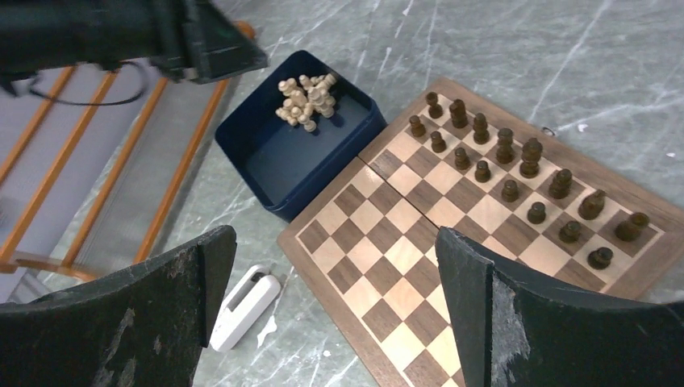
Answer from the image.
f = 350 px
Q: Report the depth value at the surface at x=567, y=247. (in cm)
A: 30.3cm
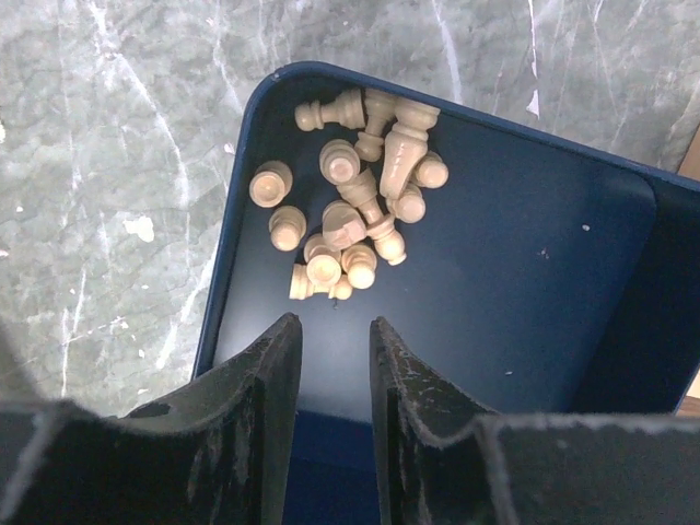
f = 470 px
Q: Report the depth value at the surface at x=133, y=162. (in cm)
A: 20.2cm
